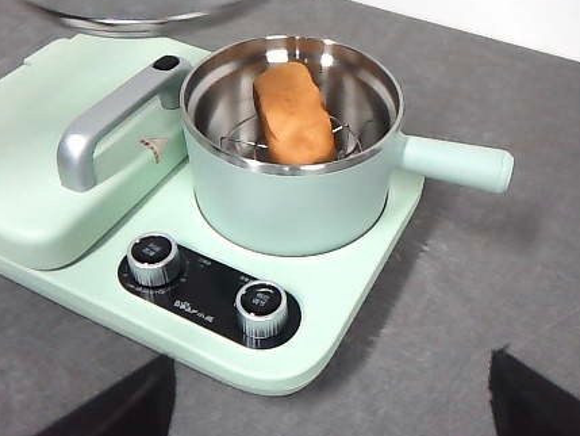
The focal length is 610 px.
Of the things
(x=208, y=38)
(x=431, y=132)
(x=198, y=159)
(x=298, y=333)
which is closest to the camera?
(x=298, y=333)

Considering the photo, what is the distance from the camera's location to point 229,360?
0.38m

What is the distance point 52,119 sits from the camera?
1.600 feet

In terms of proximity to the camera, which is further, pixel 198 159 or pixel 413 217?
pixel 413 217

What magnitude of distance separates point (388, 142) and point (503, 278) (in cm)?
17.5

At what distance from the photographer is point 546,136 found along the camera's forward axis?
2.037 feet

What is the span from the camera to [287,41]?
473 mm

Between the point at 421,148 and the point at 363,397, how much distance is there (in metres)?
0.18

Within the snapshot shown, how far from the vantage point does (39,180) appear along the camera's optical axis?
0.44 metres

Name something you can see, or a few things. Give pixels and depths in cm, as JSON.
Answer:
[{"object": "potato", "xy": [294, 111], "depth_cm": 42.5}]

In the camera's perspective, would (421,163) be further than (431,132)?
No

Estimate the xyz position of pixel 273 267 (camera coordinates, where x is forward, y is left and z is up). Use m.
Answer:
(0.431, 0.011, -0.035)

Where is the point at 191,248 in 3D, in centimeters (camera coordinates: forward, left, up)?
(44.4, 7.1, -2.2)

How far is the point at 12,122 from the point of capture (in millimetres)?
486

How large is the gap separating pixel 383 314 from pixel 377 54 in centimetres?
37.1

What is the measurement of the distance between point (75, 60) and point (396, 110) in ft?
0.98

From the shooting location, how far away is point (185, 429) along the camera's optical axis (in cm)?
40.7

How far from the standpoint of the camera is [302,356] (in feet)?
1.25
